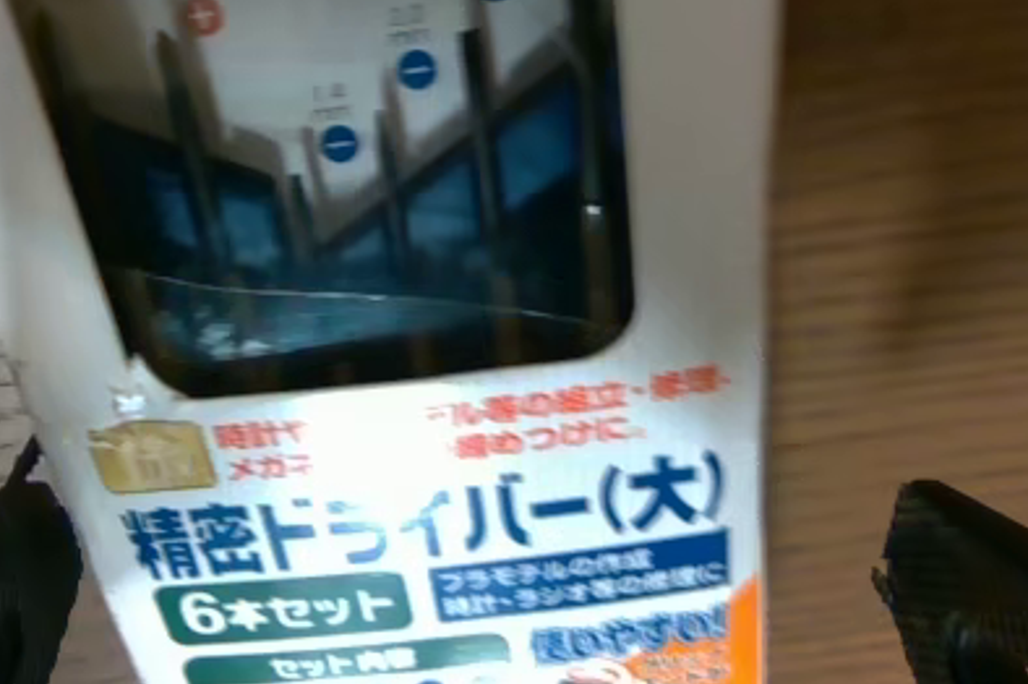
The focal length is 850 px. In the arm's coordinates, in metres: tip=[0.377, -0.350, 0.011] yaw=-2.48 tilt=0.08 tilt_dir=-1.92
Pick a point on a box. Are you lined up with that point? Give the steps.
Box: pixel (319, 35)
Spot straight below the gripper: (470, 552)
Error right in the image ≈ -0.015 m
Error up in the image ≈ 0.054 m
Image right, in the arm's axes = (cos(yaw), sin(yaw)) = (cos(-2.48), sin(-2.48)) = (-0.789, -0.614)
Image up, in the arm's axes = (-sin(yaw), cos(yaw)) = (0.614, -0.789)
Move = error right * image right + error up * image up = -0.015 * (-0.789, -0.614) + 0.054 * (0.614, -0.789) = (0.045, -0.033) m
Goal = tip + move = (0.377, -0.350) + (0.045, -0.033) = (0.422, -0.383) m
Length of the move = sqrt(0.045^2 + (-0.033)^2) = 0.056 m
Lined up (within 0.02 m)? 0.056 >= 0.02, so no
